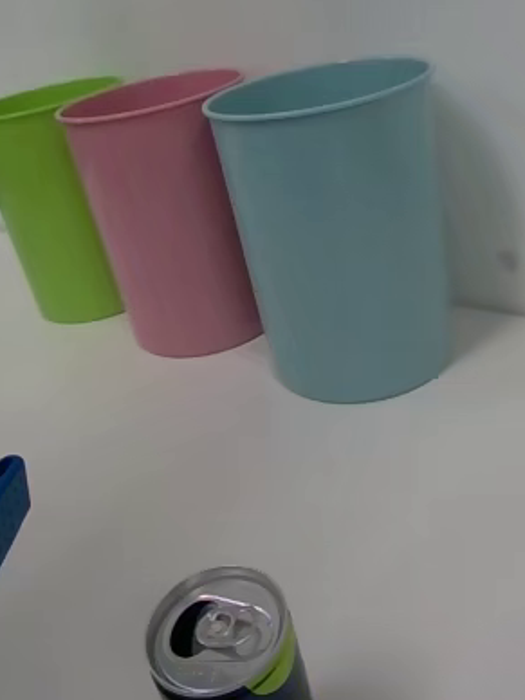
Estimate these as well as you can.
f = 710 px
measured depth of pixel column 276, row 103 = 22 in.
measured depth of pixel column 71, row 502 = 20 in.
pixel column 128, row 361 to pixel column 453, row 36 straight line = 15 in.
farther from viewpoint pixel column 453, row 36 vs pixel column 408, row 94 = Pixel column 453, row 36.
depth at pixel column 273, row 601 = 11 in.
